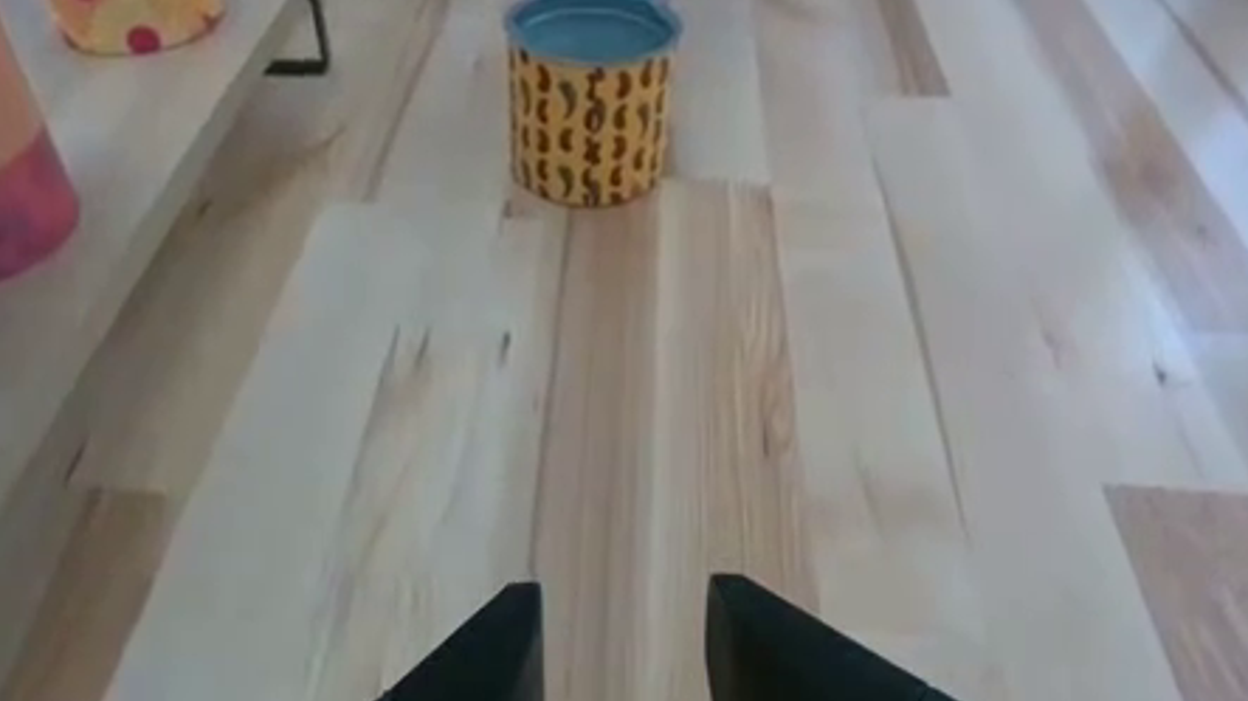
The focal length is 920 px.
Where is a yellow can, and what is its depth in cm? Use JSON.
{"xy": [595, 38], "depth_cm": 32.2}
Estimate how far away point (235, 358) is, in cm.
29.7
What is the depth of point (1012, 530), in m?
0.253
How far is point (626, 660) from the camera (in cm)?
22.8
